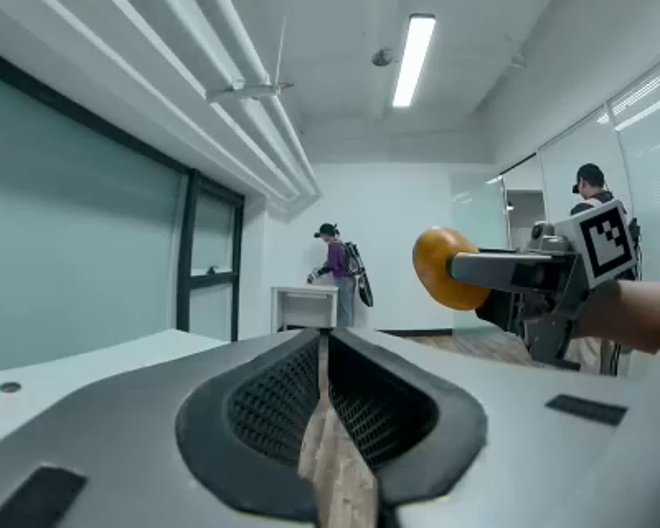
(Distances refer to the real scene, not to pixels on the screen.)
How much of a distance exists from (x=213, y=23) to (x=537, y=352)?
1.264 m

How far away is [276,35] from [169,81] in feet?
5.628

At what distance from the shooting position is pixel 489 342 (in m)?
3.071

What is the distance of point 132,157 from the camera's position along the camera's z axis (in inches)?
48.31

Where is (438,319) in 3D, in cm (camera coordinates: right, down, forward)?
(153.3, 83.0, 348.7)

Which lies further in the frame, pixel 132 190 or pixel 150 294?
pixel 150 294

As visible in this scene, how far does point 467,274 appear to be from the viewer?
8.22 inches

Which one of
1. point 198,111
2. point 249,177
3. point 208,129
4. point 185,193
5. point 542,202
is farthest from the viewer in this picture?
point 542,202

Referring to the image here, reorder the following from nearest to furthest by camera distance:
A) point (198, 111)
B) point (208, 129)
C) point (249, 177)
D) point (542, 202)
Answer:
point (198, 111), point (208, 129), point (249, 177), point (542, 202)

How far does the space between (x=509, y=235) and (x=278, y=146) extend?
3.470 m

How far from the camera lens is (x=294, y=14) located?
161.5cm

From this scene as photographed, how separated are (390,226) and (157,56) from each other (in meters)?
3.268

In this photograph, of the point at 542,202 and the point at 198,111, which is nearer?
the point at 198,111

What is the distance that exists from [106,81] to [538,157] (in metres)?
4.053

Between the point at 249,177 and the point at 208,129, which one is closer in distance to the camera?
the point at 208,129

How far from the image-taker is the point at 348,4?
152.4cm

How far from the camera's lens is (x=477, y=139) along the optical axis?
11.072 feet

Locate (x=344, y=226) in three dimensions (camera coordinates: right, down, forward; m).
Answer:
(0.205, -0.532, 3.573)

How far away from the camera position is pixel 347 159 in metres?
3.563

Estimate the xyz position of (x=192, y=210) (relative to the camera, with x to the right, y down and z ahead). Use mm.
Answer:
(-1089, -387, 1772)

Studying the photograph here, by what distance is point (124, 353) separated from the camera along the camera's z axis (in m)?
0.838

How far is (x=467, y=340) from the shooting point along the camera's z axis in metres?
3.226

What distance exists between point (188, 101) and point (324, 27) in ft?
5.814
